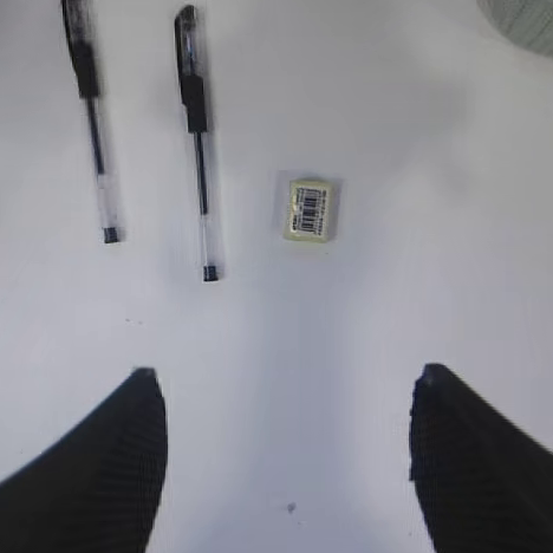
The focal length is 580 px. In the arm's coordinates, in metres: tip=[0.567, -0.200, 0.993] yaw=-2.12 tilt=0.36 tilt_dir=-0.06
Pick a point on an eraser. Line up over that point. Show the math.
Eraser: at (310, 209)
Where the gripper would land: (340, 268)
Error right in the picture ~ -0.015 m
Error up in the picture ~ 0.032 m
Picture right, in the arm's axes = (cos(yaw), sin(yaw)) = (cos(-2.12), sin(-2.12)) = (-0.522, -0.853)
Picture up, in the arm's axes = (-sin(yaw), cos(yaw)) = (0.853, -0.522)
Move = error right * picture right + error up * picture up = -0.015 * (-0.522, -0.853) + 0.032 * (0.853, -0.522) = (0.035, -0.004) m
Goal = tip + move = (0.567, -0.200) + (0.035, -0.004) = (0.602, -0.204) m
Distance to move = sqrt(0.035**2 + (-0.004)**2) = 0.035 m
Lined up before the move (within 0.02 m)? 0.035 >= 0.02, so no
